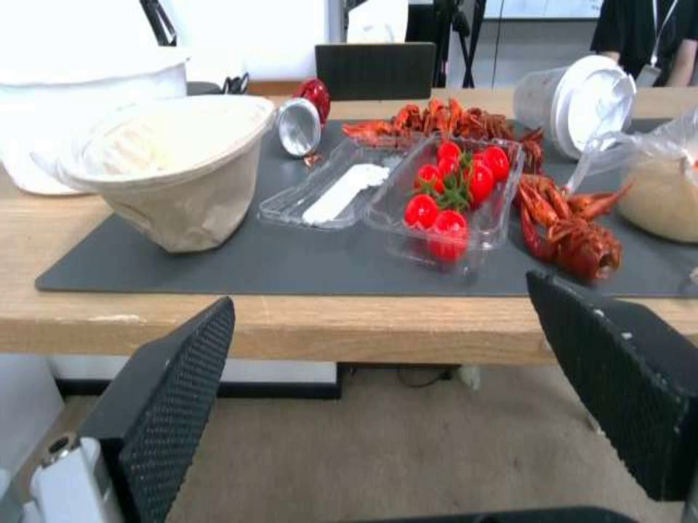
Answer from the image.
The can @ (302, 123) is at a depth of 433 mm.
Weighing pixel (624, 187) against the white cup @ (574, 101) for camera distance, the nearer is pixel (624, 187).
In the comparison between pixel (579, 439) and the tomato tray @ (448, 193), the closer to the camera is the tomato tray @ (448, 193).
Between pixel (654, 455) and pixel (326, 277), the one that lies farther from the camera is pixel (326, 277).
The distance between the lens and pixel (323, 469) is 1020 mm.
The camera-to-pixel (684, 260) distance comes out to 266 mm.
